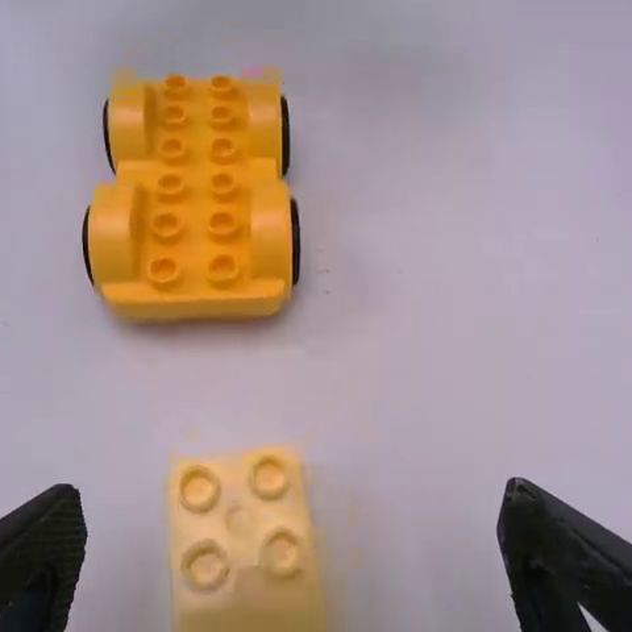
If the jaws kept going straight ahead, would they pass within 1.1 cm of the block?
no

How far should I advance the hand so its fingertips are level with the block? Tell me briefly.
About 0.9 cm, forward only.

